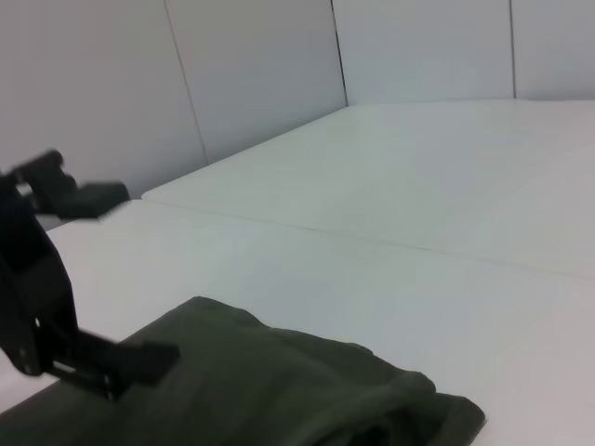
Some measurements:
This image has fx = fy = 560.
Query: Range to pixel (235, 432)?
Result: around 0.345 m
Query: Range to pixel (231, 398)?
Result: around 0.372 m
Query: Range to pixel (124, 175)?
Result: around 1.019 m
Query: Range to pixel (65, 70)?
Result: around 0.922 m
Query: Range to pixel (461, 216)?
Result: around 0.615 m
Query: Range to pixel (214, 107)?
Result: around 1.119 m
